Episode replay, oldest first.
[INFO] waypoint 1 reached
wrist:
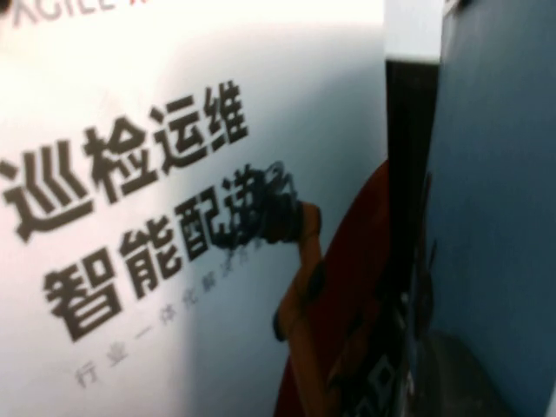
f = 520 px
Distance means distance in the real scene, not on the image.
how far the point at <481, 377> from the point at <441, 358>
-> 8 mm
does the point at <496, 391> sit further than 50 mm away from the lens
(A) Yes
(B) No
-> A
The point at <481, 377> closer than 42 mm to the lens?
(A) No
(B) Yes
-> A
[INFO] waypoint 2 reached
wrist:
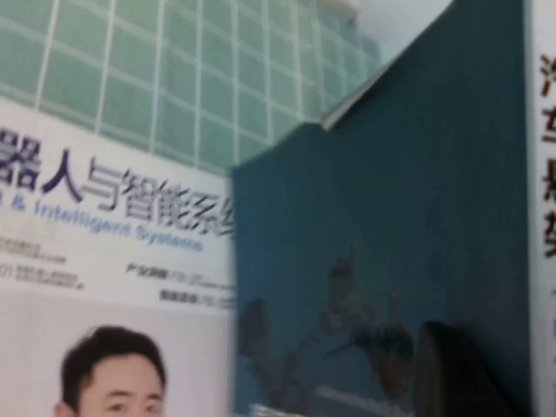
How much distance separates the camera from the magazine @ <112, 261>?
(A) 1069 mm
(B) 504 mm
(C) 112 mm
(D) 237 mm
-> D
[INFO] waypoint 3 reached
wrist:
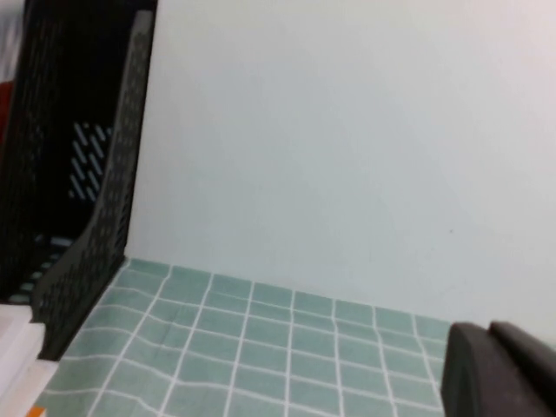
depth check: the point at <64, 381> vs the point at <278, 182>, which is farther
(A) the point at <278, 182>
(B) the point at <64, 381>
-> A
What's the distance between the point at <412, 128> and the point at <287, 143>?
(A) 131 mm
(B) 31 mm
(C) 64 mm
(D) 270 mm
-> A
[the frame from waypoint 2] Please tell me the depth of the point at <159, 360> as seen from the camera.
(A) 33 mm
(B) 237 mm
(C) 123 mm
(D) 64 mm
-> B
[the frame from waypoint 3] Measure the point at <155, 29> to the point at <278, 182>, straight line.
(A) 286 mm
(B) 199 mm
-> B
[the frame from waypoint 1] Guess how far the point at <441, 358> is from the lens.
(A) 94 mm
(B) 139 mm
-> A
